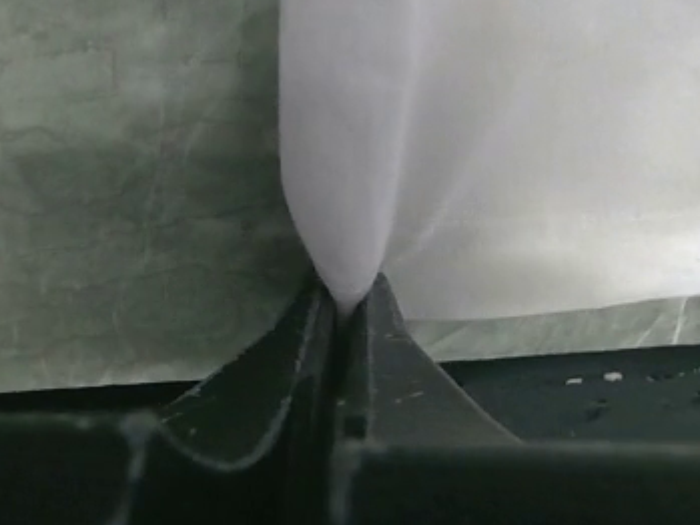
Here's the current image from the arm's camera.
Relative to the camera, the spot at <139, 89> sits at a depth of 0.119 m.
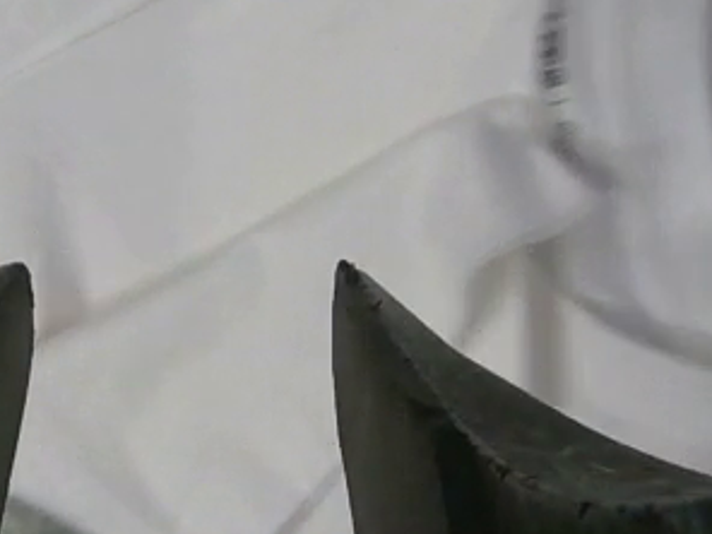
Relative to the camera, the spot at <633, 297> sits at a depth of 0.275 m.
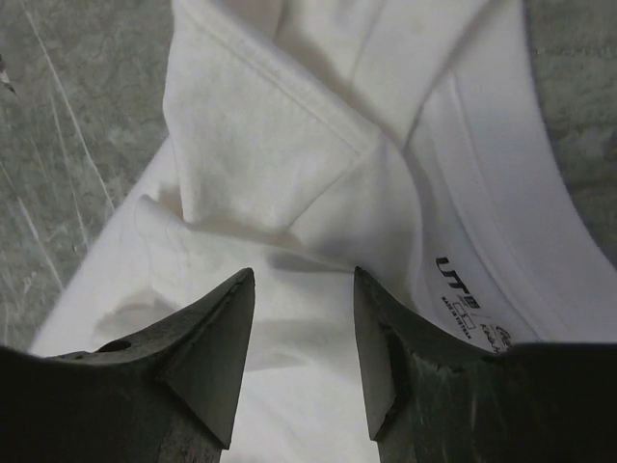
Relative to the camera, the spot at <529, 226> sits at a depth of 0.117 m.
